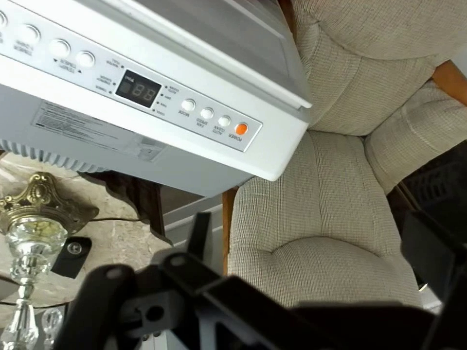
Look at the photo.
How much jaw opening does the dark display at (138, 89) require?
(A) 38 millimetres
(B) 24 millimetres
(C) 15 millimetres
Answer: A
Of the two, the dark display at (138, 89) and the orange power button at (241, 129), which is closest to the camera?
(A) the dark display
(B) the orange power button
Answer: A
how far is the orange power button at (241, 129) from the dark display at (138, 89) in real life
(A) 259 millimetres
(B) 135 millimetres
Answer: B
